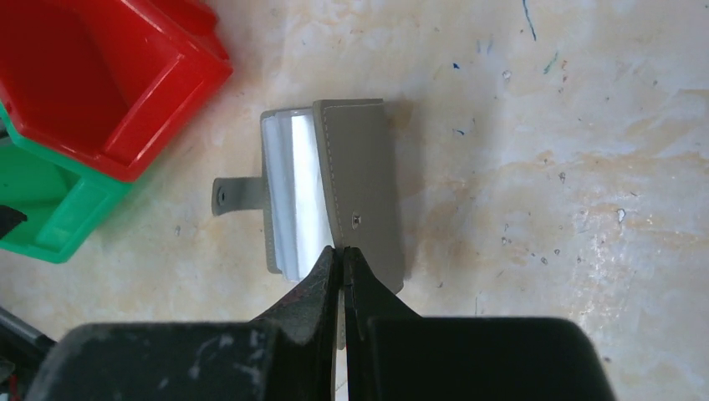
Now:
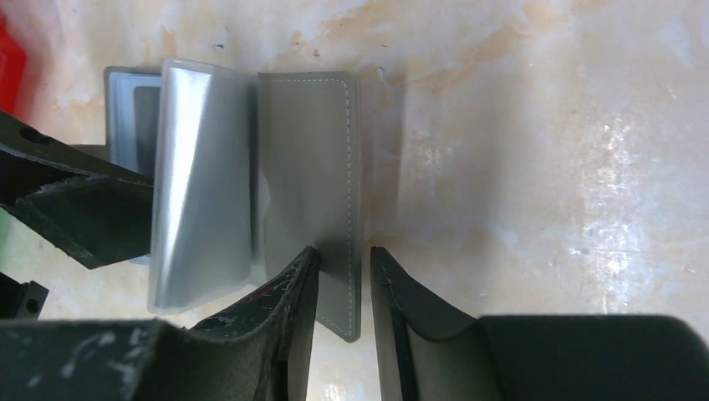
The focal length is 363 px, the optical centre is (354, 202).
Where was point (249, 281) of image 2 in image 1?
hidden
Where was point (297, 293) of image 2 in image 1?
on the gripper
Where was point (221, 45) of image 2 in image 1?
[462, 132]
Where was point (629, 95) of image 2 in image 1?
out of view
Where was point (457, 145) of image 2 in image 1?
[674, 295]
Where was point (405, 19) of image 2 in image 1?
[664, 181]
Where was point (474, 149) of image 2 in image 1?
[690, 303]
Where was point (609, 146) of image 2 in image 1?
out of view
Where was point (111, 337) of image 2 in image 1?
on the gripper
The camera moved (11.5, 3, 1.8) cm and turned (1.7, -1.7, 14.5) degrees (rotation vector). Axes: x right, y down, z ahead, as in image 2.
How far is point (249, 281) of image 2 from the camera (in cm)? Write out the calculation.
In image 1: hidden, so can't triangulate
Depth by eye: about 17.3 cm
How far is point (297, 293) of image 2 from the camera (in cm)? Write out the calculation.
In image 1: it moves with the camera, so can't triangulate
Depth by eye: about 9.6 cm
